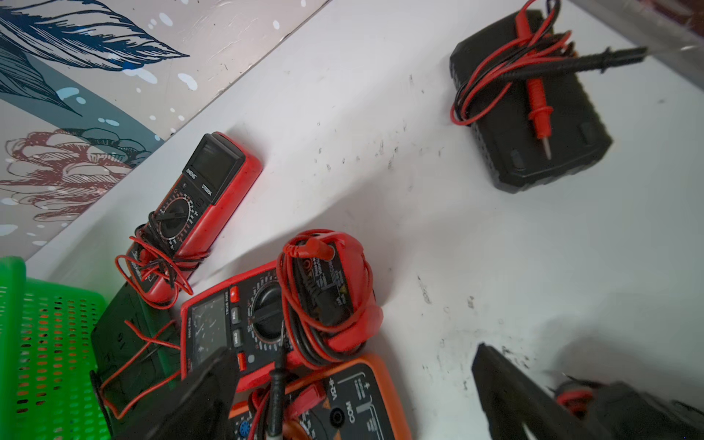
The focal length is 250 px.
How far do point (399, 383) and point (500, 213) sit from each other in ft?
0.464

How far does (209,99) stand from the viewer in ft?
1.383

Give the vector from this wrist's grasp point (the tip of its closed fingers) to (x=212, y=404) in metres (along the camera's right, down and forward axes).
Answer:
(-0.048, 0.008, -0.012)

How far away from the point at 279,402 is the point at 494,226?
0.187 metres

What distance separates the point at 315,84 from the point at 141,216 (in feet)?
1.056

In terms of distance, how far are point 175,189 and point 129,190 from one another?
0.612 ft

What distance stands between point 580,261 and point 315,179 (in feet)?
0.742

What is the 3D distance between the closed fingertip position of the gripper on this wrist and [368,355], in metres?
0.091

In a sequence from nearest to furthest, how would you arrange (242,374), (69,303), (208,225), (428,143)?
(242,374)
(428,143)
(208,225)
(69,303)

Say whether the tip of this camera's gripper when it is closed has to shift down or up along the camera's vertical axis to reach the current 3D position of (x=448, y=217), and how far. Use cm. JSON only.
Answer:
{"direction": "up", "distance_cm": 5.1}

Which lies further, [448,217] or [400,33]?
[400,33]

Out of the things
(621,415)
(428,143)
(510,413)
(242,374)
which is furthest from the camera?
(428,143)

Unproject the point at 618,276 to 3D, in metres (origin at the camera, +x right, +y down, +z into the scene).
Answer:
(0.165, 0.035, 0.153)

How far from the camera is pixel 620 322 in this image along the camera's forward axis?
5.80 inches

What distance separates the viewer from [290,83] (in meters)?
0.325

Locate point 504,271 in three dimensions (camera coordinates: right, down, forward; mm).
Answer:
(109, 36, 177)

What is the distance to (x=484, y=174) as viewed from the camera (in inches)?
7.89

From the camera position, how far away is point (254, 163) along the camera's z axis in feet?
0.931

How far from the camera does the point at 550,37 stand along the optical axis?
0.163 meters

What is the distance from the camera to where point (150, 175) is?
1.296 ft

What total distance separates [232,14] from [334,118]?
0.243 metres

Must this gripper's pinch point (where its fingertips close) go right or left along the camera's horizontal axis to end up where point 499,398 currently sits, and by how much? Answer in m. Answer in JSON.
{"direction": "right", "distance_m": 0.046}

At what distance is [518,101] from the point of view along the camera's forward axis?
0.171 m

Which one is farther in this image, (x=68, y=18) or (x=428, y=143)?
(x=68, y=18)

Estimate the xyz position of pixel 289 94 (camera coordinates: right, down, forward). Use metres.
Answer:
(-0.083, -0.148, 0.320)

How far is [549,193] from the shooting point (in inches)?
7.08
